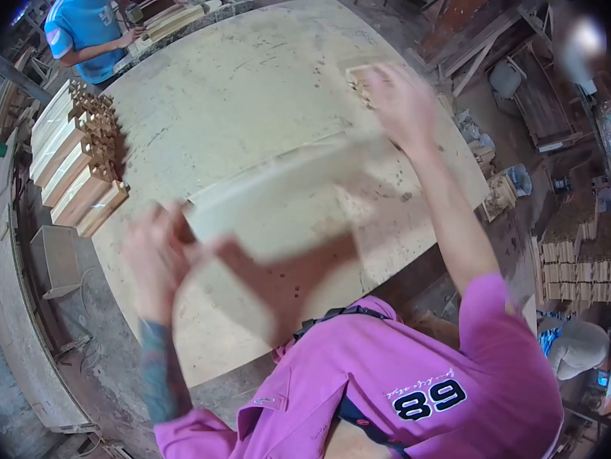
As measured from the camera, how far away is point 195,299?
530 mm

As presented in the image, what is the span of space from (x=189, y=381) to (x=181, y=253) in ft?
1.71

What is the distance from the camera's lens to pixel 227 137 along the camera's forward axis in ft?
1.86

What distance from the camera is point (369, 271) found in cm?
58.3

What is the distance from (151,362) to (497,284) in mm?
455

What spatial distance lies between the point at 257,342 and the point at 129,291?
0.40 meters

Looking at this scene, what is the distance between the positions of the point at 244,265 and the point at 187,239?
0.30 meters

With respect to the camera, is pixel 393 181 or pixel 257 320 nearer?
pixel 257 320

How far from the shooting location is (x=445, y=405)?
0.13 meters

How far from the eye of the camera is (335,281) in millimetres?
571

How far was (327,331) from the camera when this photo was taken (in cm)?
40.6

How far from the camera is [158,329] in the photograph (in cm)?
22.0

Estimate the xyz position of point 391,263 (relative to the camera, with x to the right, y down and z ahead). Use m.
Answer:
(0.229, 0.088, 0.591)

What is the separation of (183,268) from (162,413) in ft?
0.73

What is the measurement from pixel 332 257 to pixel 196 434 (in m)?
0.48

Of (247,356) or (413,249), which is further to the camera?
(413,249)

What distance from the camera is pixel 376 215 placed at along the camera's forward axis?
1.957ft

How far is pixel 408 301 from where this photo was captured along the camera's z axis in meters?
1.51

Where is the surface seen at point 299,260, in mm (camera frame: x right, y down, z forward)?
(-14, 75, 561)

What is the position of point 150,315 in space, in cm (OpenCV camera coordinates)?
(-18.1, 9.8, 21.8)
